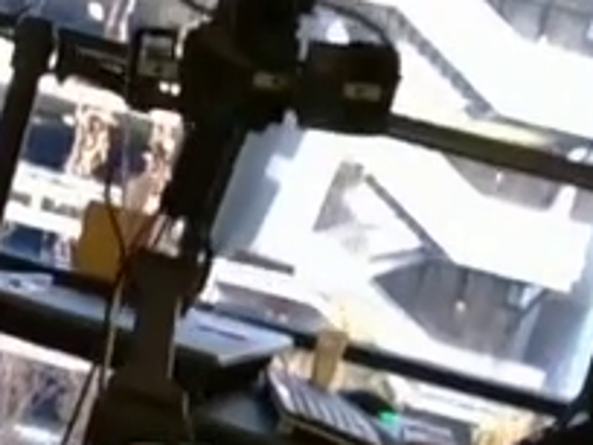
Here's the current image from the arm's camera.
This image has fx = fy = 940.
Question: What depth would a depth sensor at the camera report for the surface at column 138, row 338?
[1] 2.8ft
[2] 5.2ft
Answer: 1

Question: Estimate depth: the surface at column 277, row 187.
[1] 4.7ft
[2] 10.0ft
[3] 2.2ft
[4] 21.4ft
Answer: 2

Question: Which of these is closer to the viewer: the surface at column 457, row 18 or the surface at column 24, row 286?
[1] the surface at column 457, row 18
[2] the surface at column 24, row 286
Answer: 2

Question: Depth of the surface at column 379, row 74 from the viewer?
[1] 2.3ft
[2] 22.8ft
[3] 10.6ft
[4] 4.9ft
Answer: 1

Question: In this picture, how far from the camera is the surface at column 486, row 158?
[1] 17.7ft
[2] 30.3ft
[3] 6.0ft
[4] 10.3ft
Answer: 4

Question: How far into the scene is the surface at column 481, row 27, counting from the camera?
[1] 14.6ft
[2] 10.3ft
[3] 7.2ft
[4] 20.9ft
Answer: 2

